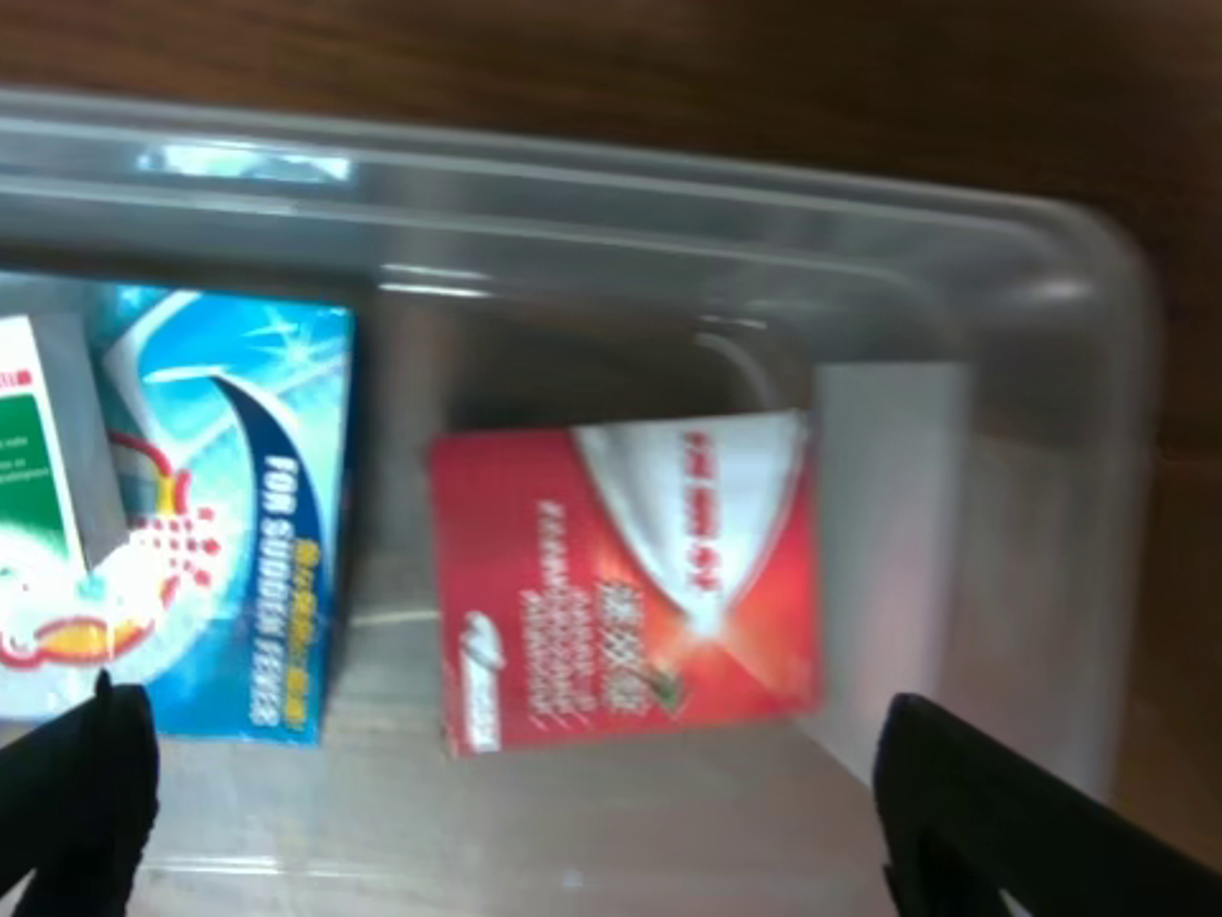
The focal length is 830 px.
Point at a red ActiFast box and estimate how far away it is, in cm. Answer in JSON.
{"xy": [627, 531], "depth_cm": 18.1}
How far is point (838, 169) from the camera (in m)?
0.219
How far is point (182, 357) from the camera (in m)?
0.177
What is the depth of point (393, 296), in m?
0.212
